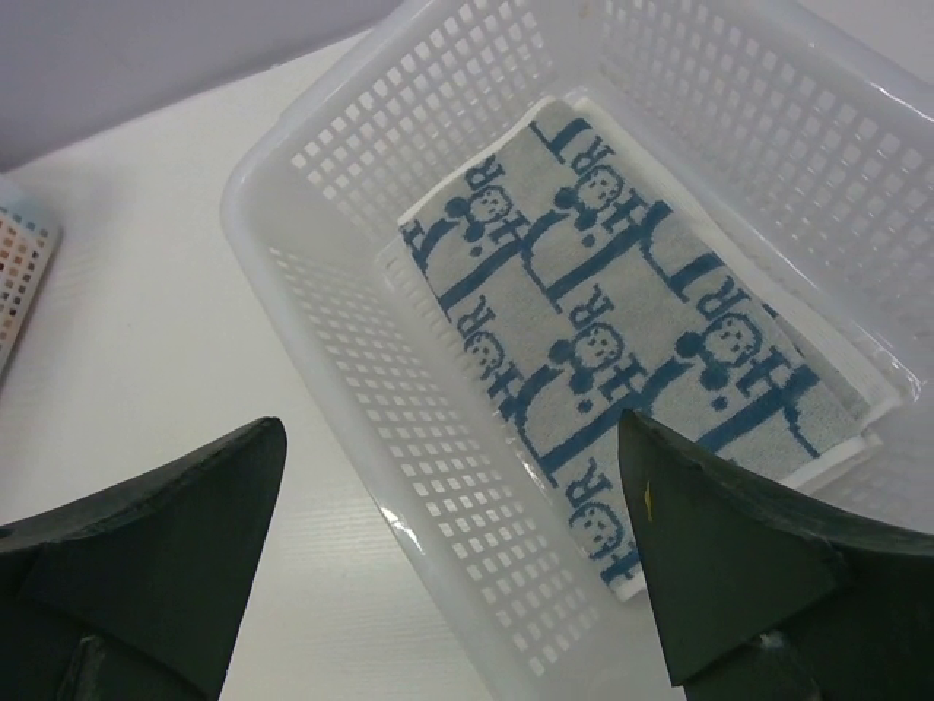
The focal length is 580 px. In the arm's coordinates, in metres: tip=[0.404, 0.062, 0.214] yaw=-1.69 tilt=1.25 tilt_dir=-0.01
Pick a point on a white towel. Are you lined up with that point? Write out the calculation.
White towel: pixel (628, 367)
Where the gripper would land if lowered straight down: (567, 496)
Gap right in the image: about 0.037 m
Gap up in the image: about 0.062 m
Image right, in the arm's axes = (cos(yaw), sin(yaw)) = (cos(-1.69), sin(-1.69)) = (-0.119, -0.993)
Image up, in the arm's axes = (-sin(yaw), cos(yaw)) = (0.993, -0.119)
Move = gap right * image right + gap up * image up = 0.037 * (-0.119, -0.993) + 0.062 * (0.993, -0.119) = (0.057, -0.044) m
Goal = tip + move = (0.404, 0.062) + (0.057, -0.044) = (0.461, 0.018) m
Length of the move = sqrt(0.057^2 + (-0.044)^2) = 0.072 m
Lined up (within 0.02 m)? 0.072 >= 0.02, so no
